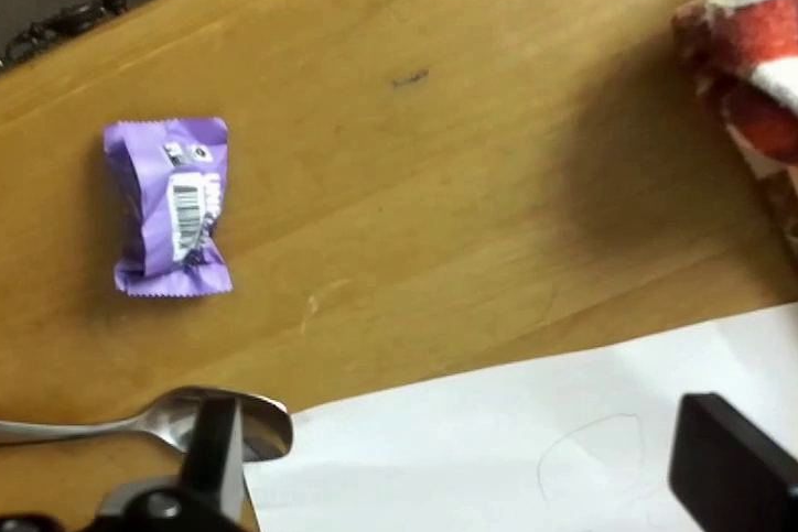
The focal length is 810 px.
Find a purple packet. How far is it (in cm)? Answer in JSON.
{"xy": [165, 154], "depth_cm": 29.7}
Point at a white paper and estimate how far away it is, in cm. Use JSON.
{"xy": [468, 485], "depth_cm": 40.5}
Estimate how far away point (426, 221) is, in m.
0.339
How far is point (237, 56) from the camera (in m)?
0.302
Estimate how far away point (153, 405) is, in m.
0.357
